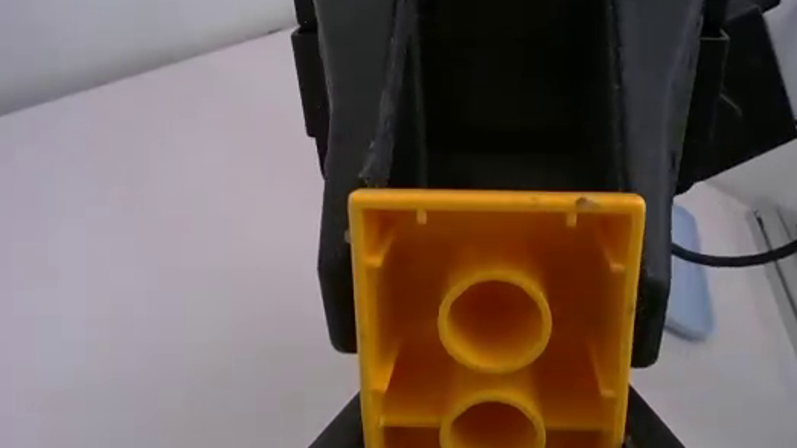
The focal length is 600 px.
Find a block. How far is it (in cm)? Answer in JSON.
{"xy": [497, 375], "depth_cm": 7.9}
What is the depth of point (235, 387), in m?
0.31
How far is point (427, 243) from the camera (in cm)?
7.3
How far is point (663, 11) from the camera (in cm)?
10.4
